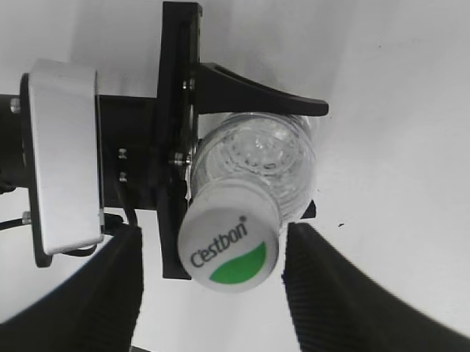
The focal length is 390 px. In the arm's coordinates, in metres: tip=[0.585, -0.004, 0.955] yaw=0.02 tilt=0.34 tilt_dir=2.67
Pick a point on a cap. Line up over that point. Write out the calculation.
Cap: pixel (229, 244)
Where the gripper would land: (215, 252)
Offset right in the image ≈ 0.005 m
Offset up in the image ≈ 0.005 m
Image right, in the arm's axes = (cos(yaw), sin(yaw)) = (cos(0.02), sin(0.02)) = (1.000, 0.020)
Image up, in the arm's axes = (-sin(yaw), cos(yaw)) = (-0.020, 1.000)
Move = offset right · image right + offset up · image up = 0.005 · (1.000, 0.020) + 0.005 · (-0.020, 1.000) = (0.005, 0.005) m
Goal = tip + move = (0.585, -0.004) + (0.005, 0.005) = (0.590, 0.001) m
Distance to move = √(0.005² + 0.005²) = 0.007 m
Lined up before moving (within 0.02 m)? 0.007 < 0.02, so yes
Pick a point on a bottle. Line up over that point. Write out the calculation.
Bottle: pixel (261, 159)
Where the gripper would land: (215, 252)
Offset right in the image ≈ 0.002 m
Offset up in the image ≈ 0.015 m
Image right, in the arm's axes = (cos(yaw), sin(yaw)) = (cos(0.02), sin(0.02)) = (1.000, 0.020)
Image up, in the arm's axes = (-sin(yaw), cos(yaw)) = (-0.020, 1.000)
Move = offset right · image right + offset up · image up = 0.002 · (1.000, 0.020) + 0.015 · (-0.020, 1.000) = (0.002, 0.015) m
Goal = tip + move = (0.585, -0.004) + (0.002, 0.015) = (0.587, 0.011) m
Distance to move = √(0.002² + 0.015²) = 0.015 m
Lined up before moving (within 0.02 m)? 0.015 < 0.02, so yes
